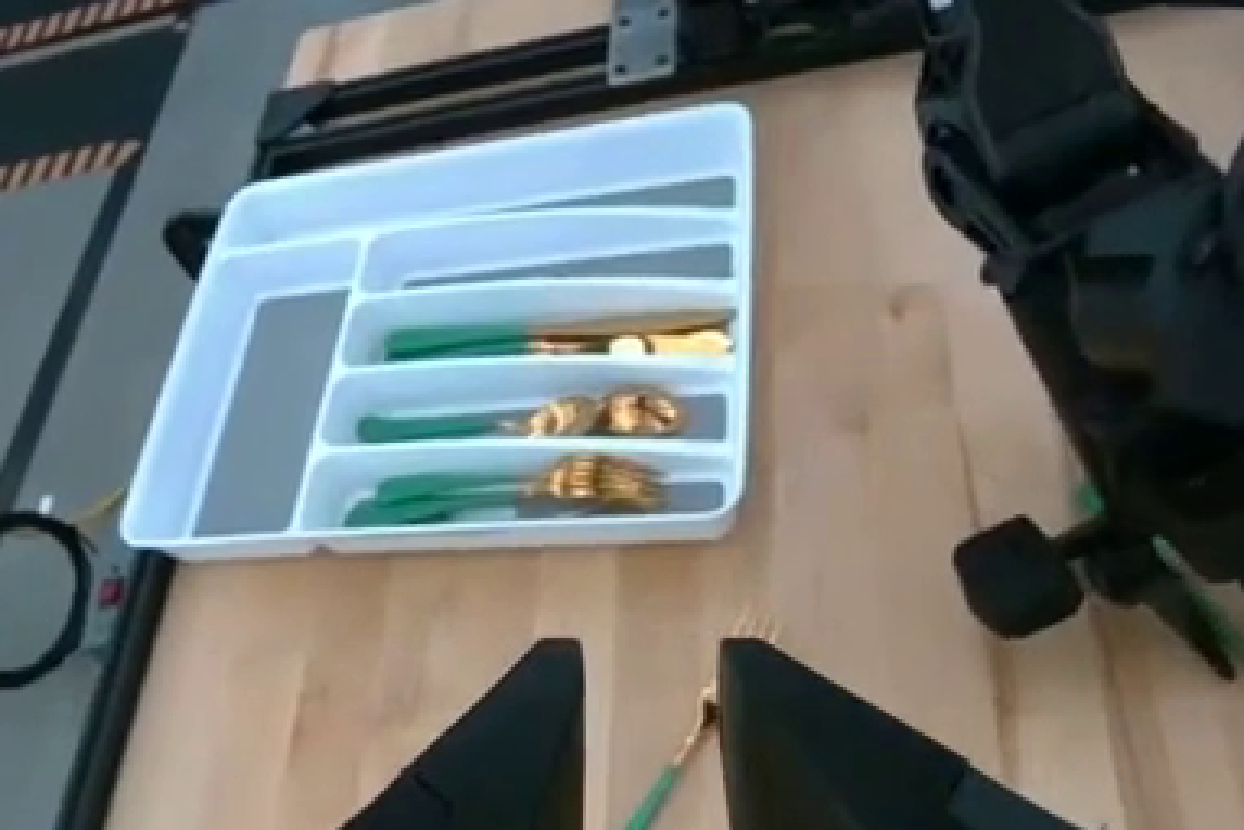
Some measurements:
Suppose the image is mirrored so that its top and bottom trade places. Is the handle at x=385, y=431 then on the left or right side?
left
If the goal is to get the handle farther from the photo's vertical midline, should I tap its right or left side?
right
